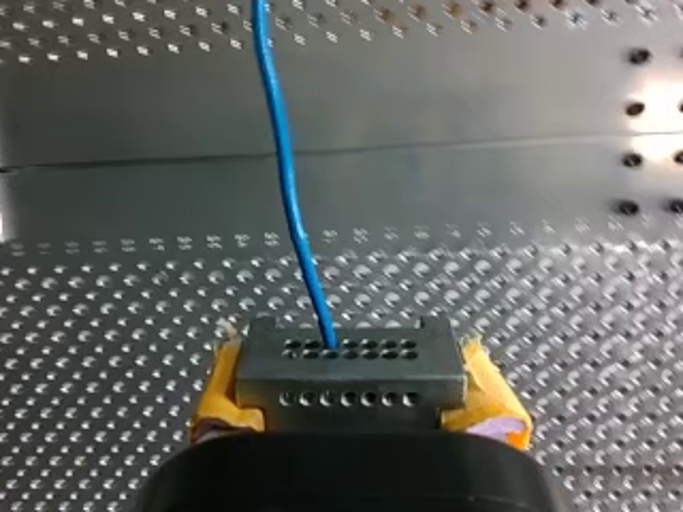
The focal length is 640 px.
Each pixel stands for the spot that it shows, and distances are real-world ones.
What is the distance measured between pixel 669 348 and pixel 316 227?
244 millimetres

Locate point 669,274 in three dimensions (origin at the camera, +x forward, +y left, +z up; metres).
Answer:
(0.409, -0.207, -0.012)

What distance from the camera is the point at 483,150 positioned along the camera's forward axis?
15.83 inches

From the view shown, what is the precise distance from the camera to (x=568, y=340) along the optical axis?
425 mm

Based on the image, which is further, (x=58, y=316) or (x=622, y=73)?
(x=58, y=316)

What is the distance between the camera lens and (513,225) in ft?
1.350

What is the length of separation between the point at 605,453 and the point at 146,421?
0.328m

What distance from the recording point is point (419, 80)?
1.301 feet

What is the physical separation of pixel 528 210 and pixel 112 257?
28.0 cm

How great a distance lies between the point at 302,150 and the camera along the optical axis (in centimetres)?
41.4

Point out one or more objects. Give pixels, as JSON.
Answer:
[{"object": "cable", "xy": [282, 161]}]

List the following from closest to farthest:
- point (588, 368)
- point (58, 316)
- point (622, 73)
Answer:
1. point (622, 73)
2. point (588, 368)
3. point (58, 316)

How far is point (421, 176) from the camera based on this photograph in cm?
41.0

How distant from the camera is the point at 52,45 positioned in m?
0.414

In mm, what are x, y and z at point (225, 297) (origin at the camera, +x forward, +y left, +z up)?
(443, 80, -29)

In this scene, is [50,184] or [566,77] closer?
[566,77]

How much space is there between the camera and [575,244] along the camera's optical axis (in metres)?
0.410

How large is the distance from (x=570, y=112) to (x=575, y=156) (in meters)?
0.027
